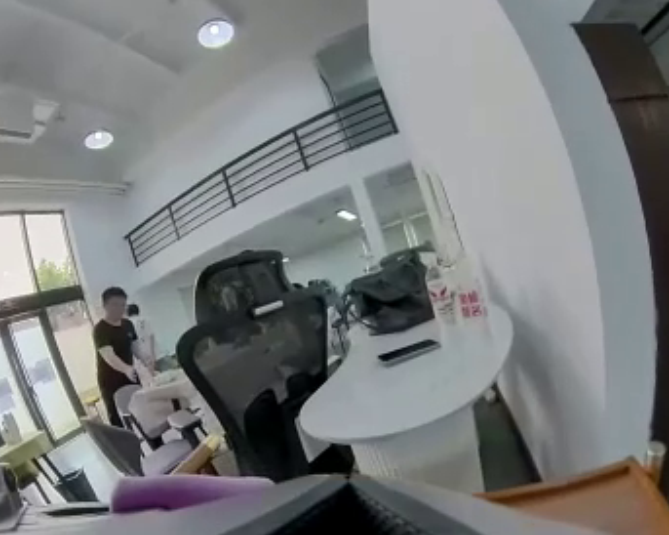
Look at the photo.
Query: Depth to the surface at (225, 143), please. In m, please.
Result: 4.73 meters
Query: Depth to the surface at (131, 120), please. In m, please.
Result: 4.91 meters
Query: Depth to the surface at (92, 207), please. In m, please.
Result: 4.79 meters
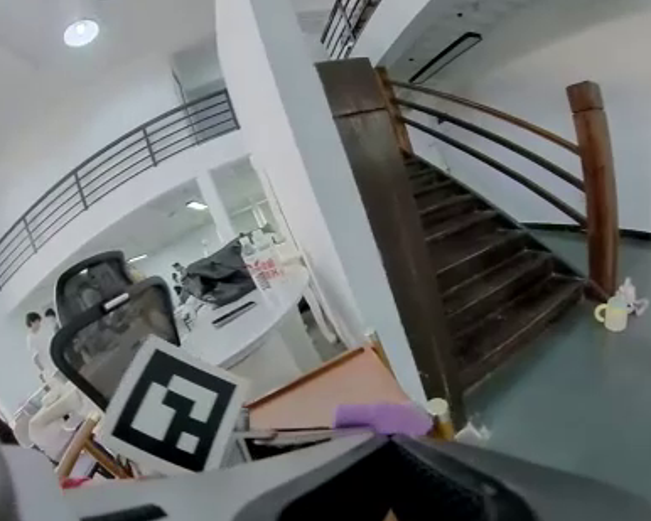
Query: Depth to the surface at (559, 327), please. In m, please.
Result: 0.97 meters
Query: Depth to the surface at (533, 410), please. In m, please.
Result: 0.66 meters
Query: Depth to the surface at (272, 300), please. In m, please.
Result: 0.82 meters
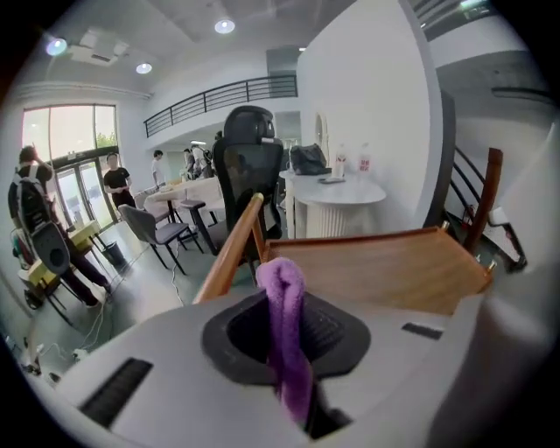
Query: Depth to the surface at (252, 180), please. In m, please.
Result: 0.67 meters
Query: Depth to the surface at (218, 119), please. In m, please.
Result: 3.01 meters
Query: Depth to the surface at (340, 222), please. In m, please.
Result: 0.49 meters
